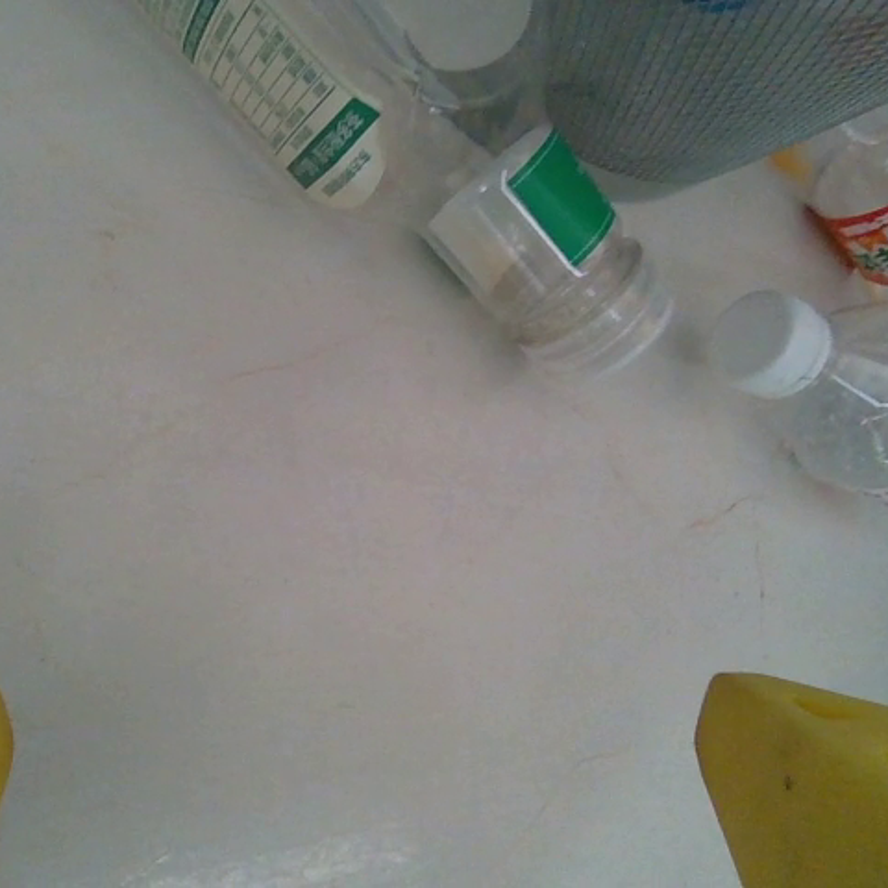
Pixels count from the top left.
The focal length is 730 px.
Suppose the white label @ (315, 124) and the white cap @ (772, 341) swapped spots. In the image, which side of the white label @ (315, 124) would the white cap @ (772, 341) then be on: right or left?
left

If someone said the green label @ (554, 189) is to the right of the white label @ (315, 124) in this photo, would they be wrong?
no

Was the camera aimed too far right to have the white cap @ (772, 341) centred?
no

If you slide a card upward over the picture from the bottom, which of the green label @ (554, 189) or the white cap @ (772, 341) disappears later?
the green label

